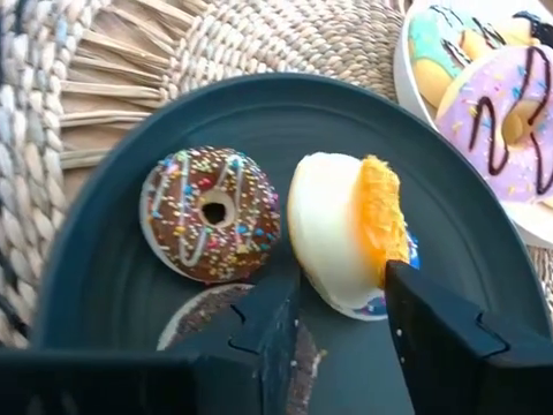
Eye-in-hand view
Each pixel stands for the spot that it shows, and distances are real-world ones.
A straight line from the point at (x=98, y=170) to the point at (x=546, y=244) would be 22.4 cm long.
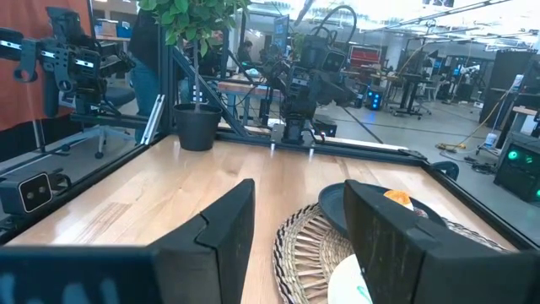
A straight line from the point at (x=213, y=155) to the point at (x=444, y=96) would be 462.2 cm long.
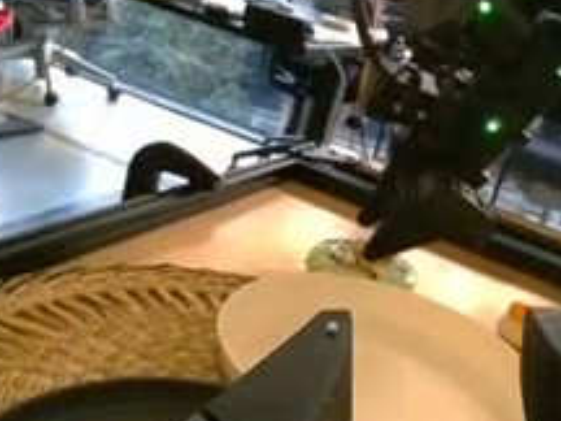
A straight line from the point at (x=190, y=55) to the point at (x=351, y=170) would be 331.8 cm long.
